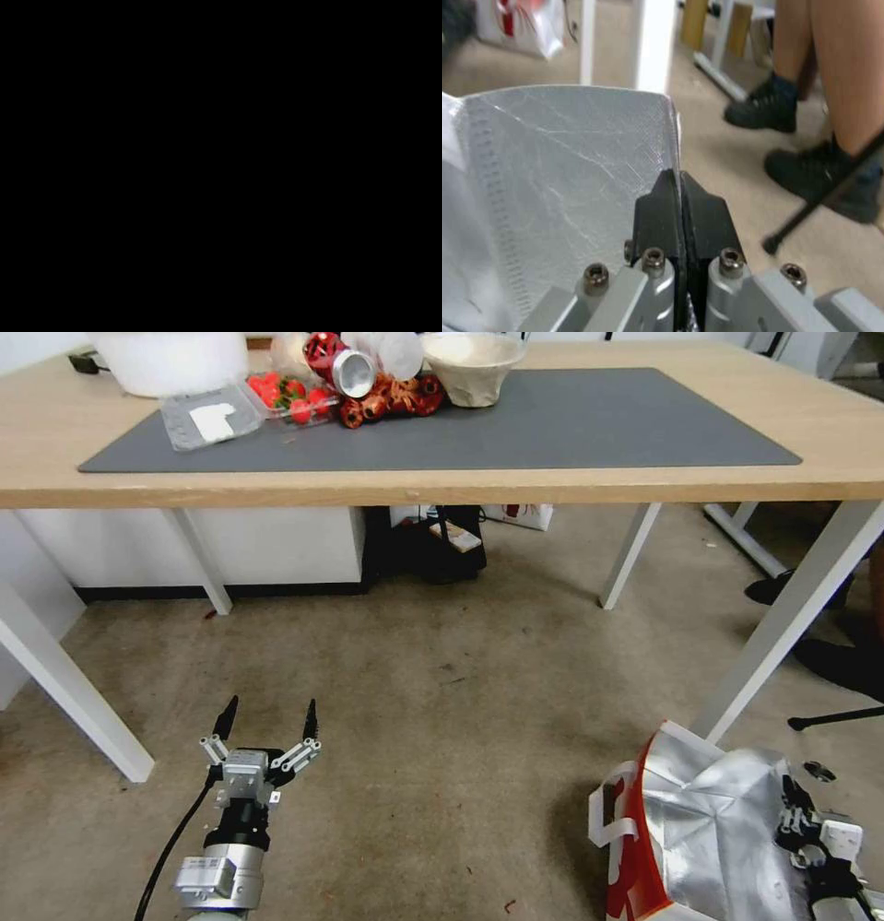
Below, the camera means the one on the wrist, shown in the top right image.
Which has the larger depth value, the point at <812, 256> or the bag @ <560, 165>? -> the point at <812, 256>
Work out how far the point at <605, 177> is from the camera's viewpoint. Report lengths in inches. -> 6.9 inches
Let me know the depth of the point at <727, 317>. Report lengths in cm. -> 8.9 centimetres
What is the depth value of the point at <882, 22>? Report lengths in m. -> 0.582 metres
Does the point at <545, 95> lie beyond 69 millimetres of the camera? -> yep
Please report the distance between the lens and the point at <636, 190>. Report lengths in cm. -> 17.5 centimetres
